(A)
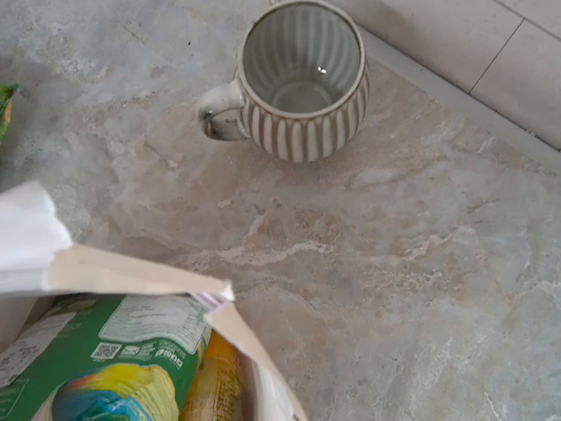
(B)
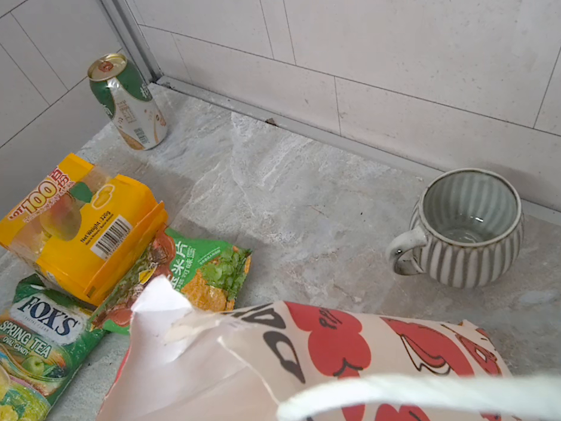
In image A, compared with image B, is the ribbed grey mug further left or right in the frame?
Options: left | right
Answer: left
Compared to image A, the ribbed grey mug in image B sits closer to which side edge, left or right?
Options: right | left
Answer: right
